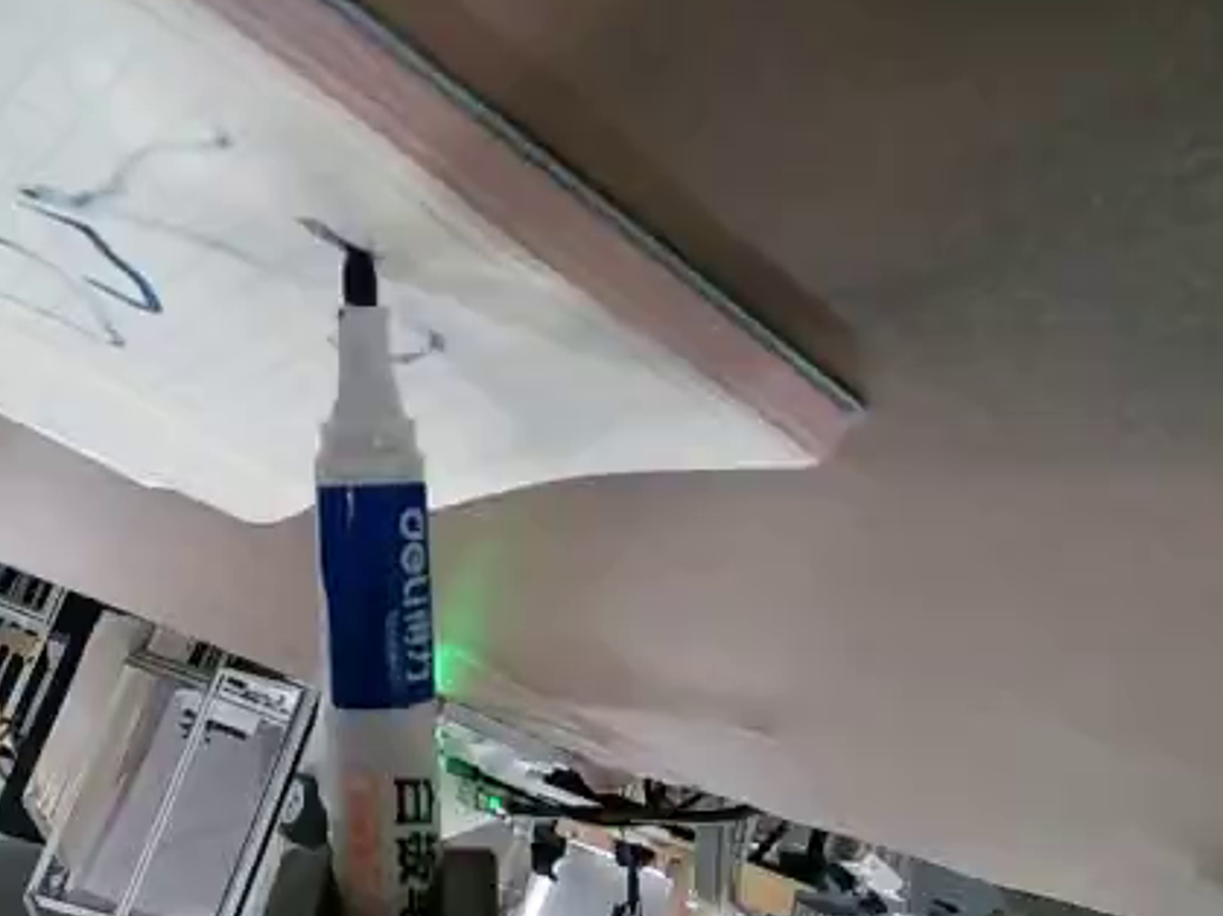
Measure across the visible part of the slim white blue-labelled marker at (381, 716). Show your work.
Real span ≈ 1.3 cm
Opposite edges: (326, 718), (437, 715)
Span in pixels = √((437 - 326)² + (718 - 715)²) = 111 px
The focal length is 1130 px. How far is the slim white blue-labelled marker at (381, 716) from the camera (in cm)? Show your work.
Distance from the camera = focal length · real span / span in pixels = 1130 · 1.3 / 111 = 13.2 cm
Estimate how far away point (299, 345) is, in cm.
17.7
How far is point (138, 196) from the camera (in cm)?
14.6
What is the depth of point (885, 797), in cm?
50.4
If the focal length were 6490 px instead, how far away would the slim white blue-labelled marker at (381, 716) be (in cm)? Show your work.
Distance from the camera = focal length · real span / span in pixels = 6490 · 1.3 / 111 = 76.0 cm
